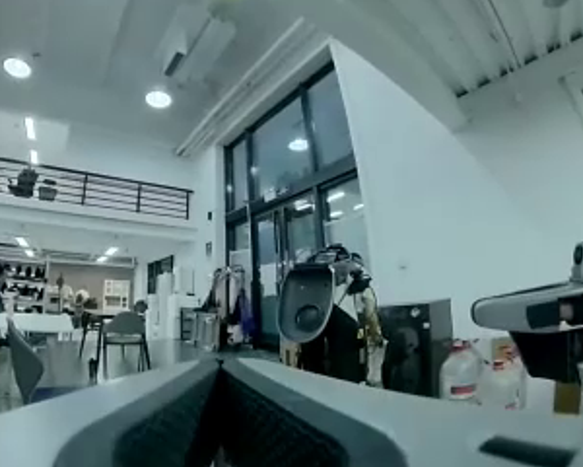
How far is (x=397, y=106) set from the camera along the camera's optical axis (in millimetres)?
3192

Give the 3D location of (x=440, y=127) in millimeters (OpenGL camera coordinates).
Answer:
(1525, 1026, -2845)

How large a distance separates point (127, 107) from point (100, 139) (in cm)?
97.2

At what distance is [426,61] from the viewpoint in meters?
2.05

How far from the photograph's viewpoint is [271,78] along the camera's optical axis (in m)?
4.69

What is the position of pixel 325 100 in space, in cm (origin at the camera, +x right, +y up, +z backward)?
(59.2, 205.7, -442.8)

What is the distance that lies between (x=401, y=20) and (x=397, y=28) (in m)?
0.06

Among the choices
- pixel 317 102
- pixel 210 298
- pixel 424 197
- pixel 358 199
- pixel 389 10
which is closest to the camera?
pixel 389 10

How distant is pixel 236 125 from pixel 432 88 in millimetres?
4157

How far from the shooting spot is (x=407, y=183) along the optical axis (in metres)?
3.10

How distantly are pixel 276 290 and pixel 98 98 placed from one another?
558.6cm

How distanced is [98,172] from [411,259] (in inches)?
235.97

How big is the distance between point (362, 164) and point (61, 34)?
18.279 feet

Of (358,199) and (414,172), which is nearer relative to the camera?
(414,172)

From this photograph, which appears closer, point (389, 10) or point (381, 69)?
point (389, 10)

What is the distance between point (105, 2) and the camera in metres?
3.37

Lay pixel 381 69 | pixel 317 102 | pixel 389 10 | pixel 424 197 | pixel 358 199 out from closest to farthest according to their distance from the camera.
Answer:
pixel 389 10, pixel 381 69, pixel 424 197, pixel 358 199, pixel 317 102

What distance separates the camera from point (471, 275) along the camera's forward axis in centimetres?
259.6

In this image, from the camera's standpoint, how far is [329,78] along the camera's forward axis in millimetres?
4377

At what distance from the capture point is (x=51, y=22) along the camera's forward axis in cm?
323.9

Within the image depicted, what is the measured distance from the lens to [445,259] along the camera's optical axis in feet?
9.11

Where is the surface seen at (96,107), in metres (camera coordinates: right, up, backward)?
(-4.152, 2.803, -5.129)
